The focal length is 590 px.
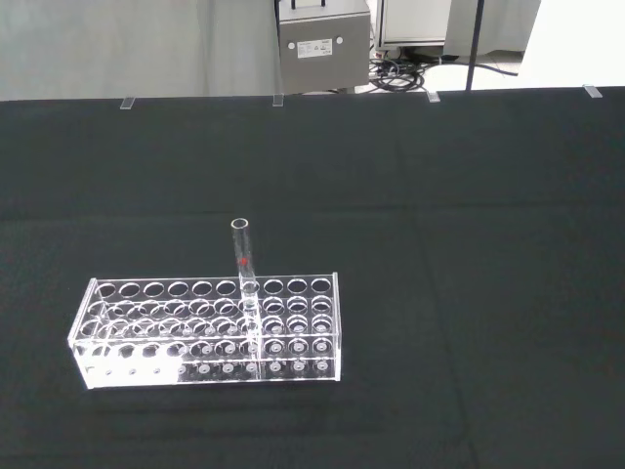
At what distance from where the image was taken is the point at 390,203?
2.669ft

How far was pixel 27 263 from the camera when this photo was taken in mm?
729

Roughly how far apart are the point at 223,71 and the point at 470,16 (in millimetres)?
1267

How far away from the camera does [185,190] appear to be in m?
0.840

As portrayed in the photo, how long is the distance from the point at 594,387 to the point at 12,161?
82.8 cm

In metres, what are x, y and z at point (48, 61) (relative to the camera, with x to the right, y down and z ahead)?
(-0.651, -0.426, 1.468)

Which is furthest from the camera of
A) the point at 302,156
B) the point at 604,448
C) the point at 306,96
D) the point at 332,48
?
the point at 332,48

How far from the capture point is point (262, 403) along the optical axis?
57.6 cm

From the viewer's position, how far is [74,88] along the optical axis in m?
1.527

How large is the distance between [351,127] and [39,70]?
2.991ft

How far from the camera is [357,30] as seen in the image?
1932 mm

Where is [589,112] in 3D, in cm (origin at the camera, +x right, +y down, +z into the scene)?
(45.2, -20.3, 99.5)

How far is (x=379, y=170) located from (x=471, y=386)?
0.380 metres

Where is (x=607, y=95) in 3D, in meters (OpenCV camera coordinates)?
(0.506, -0.243, 1.042)

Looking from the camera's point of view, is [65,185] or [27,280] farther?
[65,185]

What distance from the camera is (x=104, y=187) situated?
84.8 cm

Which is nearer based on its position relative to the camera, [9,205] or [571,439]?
[571,439]

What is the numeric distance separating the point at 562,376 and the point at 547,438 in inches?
2.99

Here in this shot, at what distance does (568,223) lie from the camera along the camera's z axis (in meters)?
0.779

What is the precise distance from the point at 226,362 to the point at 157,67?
123.0cm

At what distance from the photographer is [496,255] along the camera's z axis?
2.408 feet

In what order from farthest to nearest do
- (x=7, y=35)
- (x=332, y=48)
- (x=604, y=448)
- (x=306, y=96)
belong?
(x=332, y=48)
(x=7, y=35)
(x=306, y=96)
(x=604, y=448)

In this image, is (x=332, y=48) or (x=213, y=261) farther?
(x=332, y=48)
